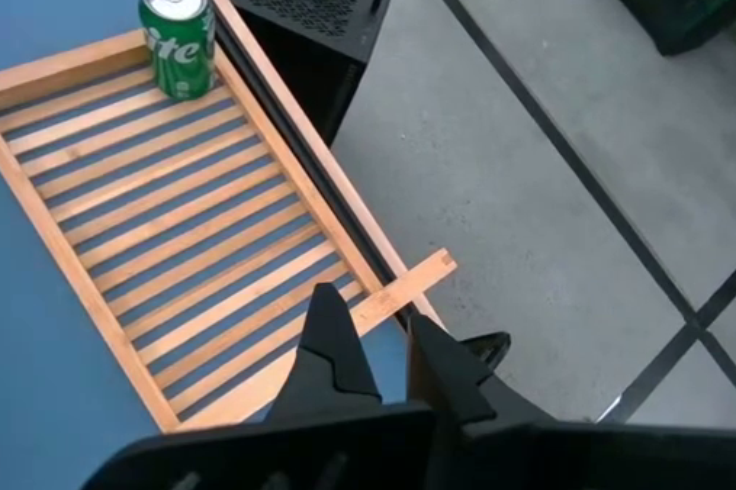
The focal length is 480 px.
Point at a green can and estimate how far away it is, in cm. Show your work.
Position in the image: (179, 70)
Opposite edges: (148, 46), (212, 46)
Span in pixels = 212 − 148 = 64 px
True span ≈ 5.7 cm
Depth = focal length × true span ÷ span in pixels = 480 × 5.7 ÷ 64 = 42.8 cm
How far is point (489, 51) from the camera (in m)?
1.84
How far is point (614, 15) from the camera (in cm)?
212.4
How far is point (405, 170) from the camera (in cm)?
155.6
